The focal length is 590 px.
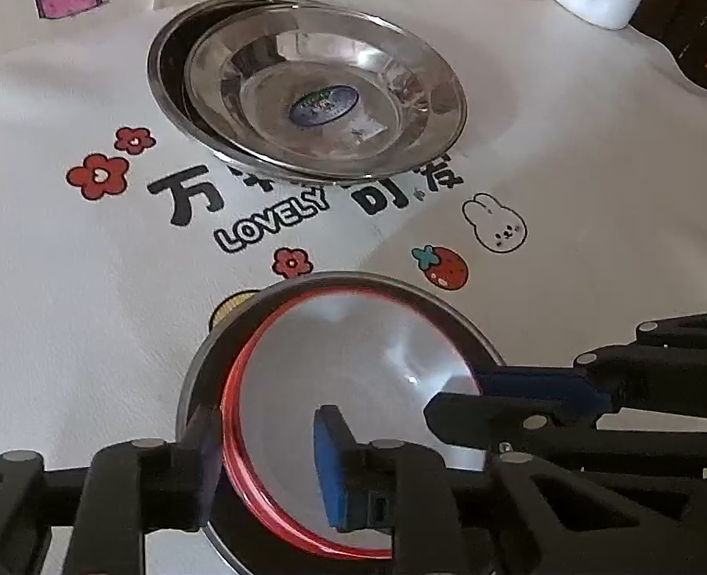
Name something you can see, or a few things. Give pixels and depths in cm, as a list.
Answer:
- red-rimmed white bowl (342, 389): 19.0 cm

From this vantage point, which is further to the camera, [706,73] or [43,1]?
[706,73]

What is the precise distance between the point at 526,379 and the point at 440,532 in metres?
0.12

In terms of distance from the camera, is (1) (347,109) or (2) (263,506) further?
(1) (347,109)

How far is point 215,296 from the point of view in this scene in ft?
0.85

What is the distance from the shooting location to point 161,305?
0.25 meters

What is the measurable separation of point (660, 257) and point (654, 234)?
0.02m

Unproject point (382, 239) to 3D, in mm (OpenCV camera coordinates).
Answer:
(15, -25, 305)

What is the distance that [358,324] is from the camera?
0.635 feet

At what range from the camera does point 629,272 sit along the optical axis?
0.35 metres

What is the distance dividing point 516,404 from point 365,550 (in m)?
0.06

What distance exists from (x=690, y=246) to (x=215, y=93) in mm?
350

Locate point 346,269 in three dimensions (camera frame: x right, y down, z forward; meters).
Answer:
(-0.003, -0.009, 0.288)

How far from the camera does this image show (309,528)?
155 millimetres

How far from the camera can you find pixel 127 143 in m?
0.29

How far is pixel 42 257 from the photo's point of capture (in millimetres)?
241

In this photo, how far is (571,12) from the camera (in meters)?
0.55
